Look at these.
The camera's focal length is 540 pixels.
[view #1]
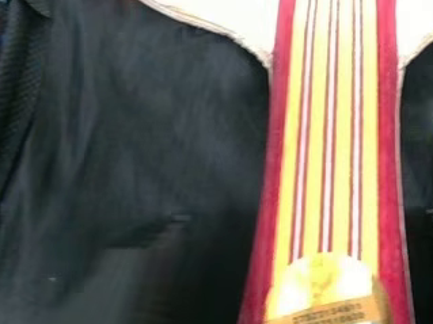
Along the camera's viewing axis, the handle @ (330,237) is 8.9 centimetres out.
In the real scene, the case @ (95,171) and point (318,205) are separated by 5.3 centimetres, point to point.
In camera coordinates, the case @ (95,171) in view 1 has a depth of 12.1 centimetres.
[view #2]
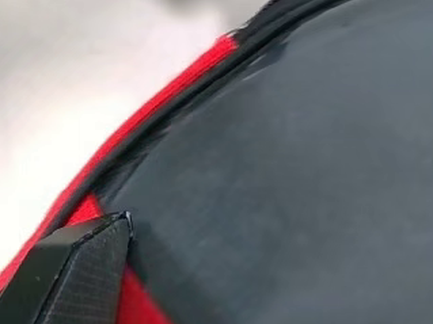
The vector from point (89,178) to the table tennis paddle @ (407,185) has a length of 6.6 centimetres.
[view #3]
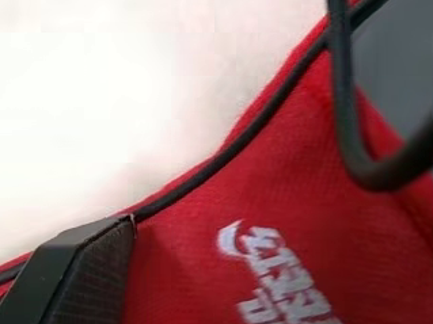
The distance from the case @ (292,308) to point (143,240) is 3.2 centimetres.
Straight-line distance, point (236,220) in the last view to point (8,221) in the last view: 5.5 centimetres.
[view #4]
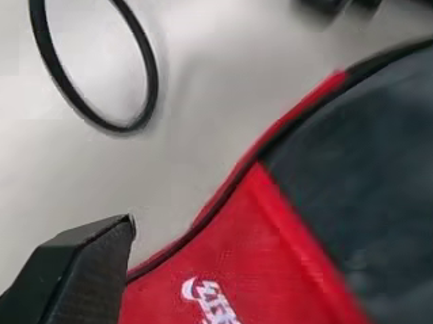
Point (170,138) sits 24.7 centimetres from the camera.
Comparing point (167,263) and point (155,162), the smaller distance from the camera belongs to point (167,263).
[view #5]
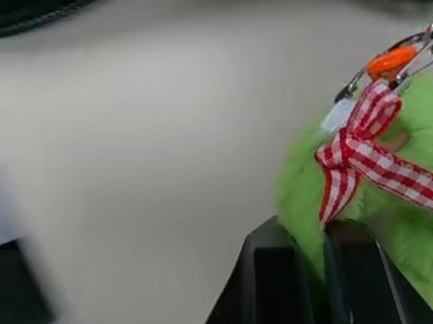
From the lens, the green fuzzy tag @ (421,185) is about 8.7 centimetres away.
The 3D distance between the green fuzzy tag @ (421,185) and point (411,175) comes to 0.2 centimetres.
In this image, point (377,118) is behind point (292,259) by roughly 2.0 centimetres.
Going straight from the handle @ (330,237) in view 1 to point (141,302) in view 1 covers 3.3 centimetres.
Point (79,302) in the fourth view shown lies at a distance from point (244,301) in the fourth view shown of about 11.1 centimetres.
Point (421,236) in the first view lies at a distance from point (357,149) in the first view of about 2.1 centimetres.
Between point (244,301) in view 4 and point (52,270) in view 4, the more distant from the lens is point (244,301) in view 4.
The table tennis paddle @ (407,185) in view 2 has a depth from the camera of 10.8 centimetres.
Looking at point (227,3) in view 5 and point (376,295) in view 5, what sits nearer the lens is point (376,295) in view 5.
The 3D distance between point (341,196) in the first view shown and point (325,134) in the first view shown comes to 1.3 centimetres.
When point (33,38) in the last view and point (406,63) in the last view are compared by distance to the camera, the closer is point (406,63) in the last view.
